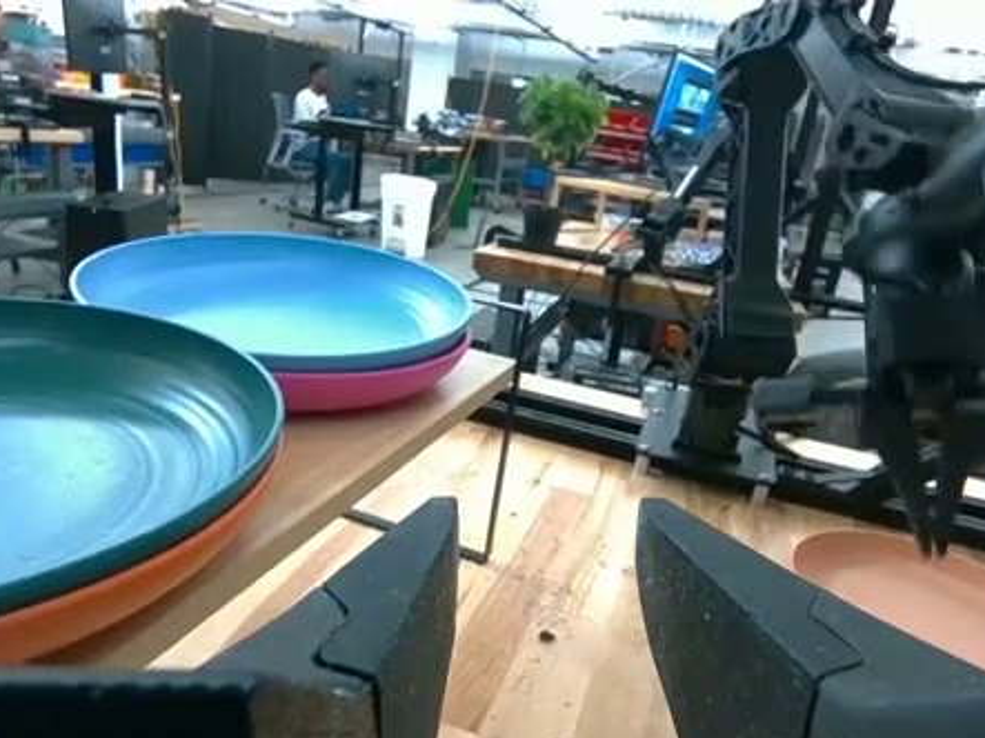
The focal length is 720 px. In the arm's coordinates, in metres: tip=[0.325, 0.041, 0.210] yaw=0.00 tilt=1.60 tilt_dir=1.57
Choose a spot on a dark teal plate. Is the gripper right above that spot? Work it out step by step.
Dark teal plate: at (21, 436)
Spot straight below the gripper: below the picture
Gap right in the picture ≈ -0.162 m
Gap up in the picture ≈ 0.127 m
Picture right, in the arm's axes = (cos(yaw), sin(yaw)) = (cos(0.00), sin(0.00)) = (1.000, 0.000)
Picture up, in the arm's axes = (-sin(yaw), cos(yaw)) = (0.000, 1.000)
Move = gap right × picture right + gap up × picture up = -0.162 × (1.000, 0.000) + 0.127 × (0.000, 1.000) = (-0.162, 0.127) m
Target = tip + move = (0.325, 0.041) + (-0.162, 0.127) = (0.163, 0.168) m
Distance to move = √((-0.162)² + 0.127²) = 0.206 m
Lined up (within 0.02 m)? 0.206 ≥ 0.02, so no
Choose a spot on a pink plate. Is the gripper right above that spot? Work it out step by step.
Pink plate: at (316, 390)
Spot straight below the gripper: below the picture
Gap right in the picture ≈ -0.079 m
Gap up in the picture ≈ 0.196 m
Picture right, in the arm's axes = (cos(yaw), sin(yaw)) = (cos(0.00), sin(0.00)) = (1.000, 0.000)
Picture up, in the arm's axes = (-sin(yaw), cos(yaw)) = (0.000, 1.000)
Move = gap right × picture right + gap up × picture up = -0.079 × (1.000, 0.000) + 0.196 × (0.000, 1.000) = (-0.079, 0.196) m
Target = tip + move = (0.325, 0.041) + (-0.079, 0.196) = (0.246, 0.237) m
Distance to move = √((-0.079)² + 0.196²) = 0.211 m
Lined up (within 0.02 m)? 0.211 ≥ 0.02, so no
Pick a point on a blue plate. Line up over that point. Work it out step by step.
Blue plate: at (321, 303)
Spot straight below the gripper: below the picture
Gap right in the picture ≈ -0.107 m
Gap up in the picture ≈ 0.326 m
Picture right, in the arm's axes = (cos(yaw), sin(yaw)) = (cos(0.00), sin(0.00)) = (1.000, 0.000)
Picture up, in the arm's axes = (-sin(yaw), cos(yaw)) = (0.000, 1.000)
Move = gap right × picture right + gap up × picture up = -0.107 × (1.000, 0.000) + 0.326 × (0.000, 1.000) = (-0.107, 0.326) m
Target = tip + move = (0.325, 0.041) + (-0.107, 0.326) = (0.218, 0.367) m
Distance to move = √((-0.107)² + 0.326²) = 0.343 m
Lined up already (within 0.02 m)? 0.343 ≥ 0.02, so no
